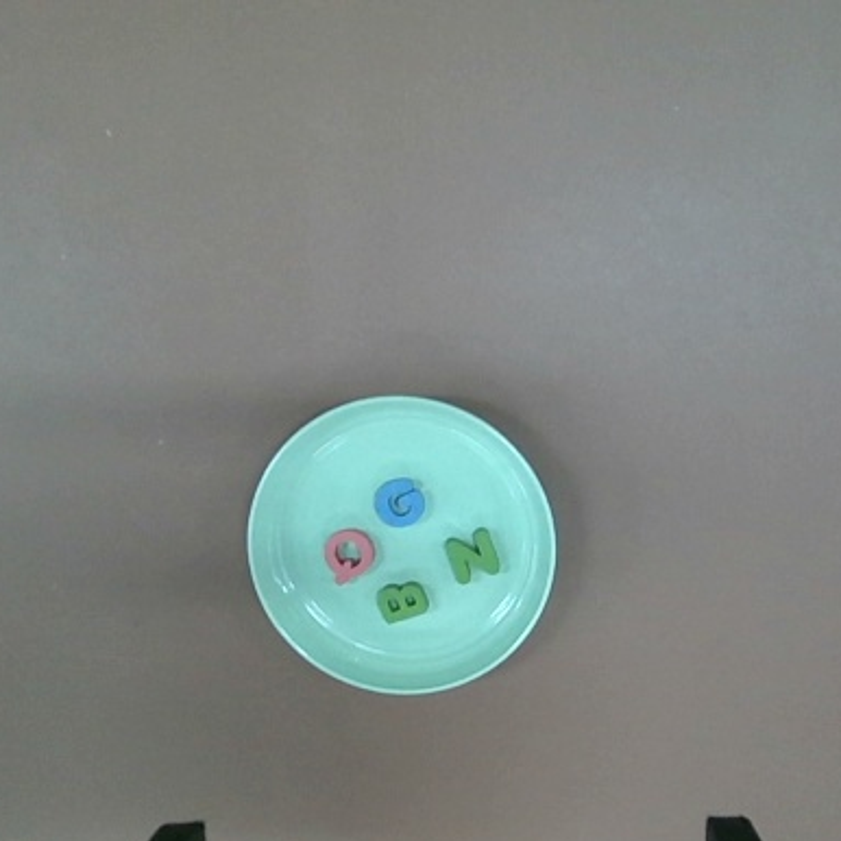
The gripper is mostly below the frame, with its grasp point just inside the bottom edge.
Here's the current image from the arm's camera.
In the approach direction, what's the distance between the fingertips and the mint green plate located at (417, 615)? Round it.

About 41 cm.

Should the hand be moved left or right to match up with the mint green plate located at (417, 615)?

Left.

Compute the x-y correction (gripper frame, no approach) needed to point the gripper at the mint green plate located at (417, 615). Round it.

Left: 5 cm; down: 5 cm.

